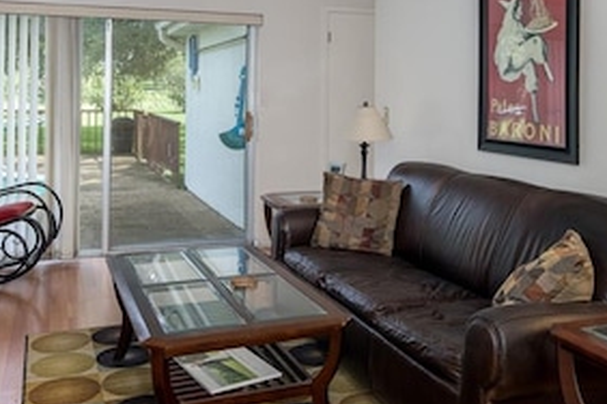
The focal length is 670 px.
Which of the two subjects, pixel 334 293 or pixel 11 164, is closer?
pixel 334 293

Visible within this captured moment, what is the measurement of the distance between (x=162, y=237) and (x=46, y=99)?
1471mm

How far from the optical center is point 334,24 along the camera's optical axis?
569 cm

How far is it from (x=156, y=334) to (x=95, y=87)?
336 cm

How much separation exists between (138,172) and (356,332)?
306cm

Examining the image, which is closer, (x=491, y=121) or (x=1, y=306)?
(x=491, y=121)

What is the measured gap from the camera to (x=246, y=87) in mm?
5614

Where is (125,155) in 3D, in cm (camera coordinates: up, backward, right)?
(39, -543, -144)

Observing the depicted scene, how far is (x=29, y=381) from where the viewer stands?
10.4ft

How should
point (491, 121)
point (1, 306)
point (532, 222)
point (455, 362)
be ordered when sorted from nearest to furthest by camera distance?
point (455, 362) < point (532, 222) < point (491, 121) < point (1, 306)

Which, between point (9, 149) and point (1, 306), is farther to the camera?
point (9, 149)

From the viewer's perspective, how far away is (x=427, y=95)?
430 cm

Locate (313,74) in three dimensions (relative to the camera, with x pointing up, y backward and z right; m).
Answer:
(1.12, -5.70, 0.08)

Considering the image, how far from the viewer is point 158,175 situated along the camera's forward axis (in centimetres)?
566

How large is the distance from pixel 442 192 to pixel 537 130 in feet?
1.99

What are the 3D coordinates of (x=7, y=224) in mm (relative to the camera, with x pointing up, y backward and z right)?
(-139, -4837, -2106)

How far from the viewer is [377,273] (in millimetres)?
3356

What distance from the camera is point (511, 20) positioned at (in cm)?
338

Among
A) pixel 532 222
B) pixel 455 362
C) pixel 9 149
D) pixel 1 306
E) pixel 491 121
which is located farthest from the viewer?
pixel 9 149

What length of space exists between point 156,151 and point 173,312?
3.12 meters

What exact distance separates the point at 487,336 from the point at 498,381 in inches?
5.4

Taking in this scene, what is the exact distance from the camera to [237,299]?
9.33ft

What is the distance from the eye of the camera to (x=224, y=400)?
249cm
